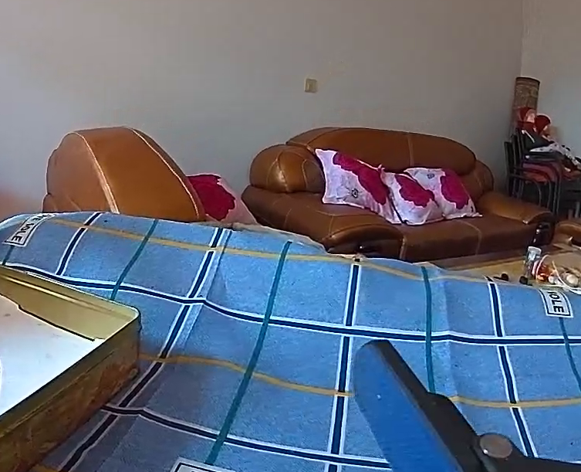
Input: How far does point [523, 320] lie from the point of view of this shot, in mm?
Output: 439 mm
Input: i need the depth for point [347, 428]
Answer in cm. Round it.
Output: 33 cm
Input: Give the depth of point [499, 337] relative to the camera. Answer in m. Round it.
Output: 0.43 m
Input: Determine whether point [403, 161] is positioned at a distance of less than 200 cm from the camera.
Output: no
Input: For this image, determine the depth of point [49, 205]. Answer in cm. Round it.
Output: 192 cm
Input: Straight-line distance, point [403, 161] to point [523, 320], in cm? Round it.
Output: 280 cm
